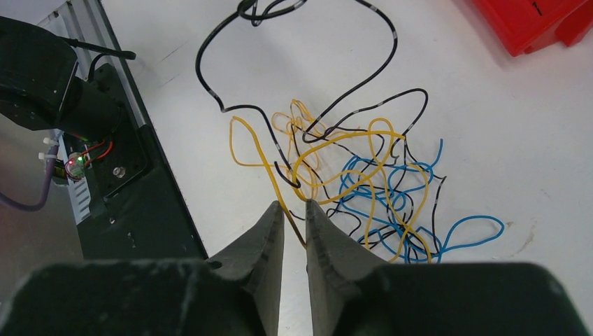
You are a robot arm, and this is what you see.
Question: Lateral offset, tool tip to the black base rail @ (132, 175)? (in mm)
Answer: left: 188 mm

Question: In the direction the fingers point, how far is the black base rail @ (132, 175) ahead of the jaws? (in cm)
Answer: 13.4 cm

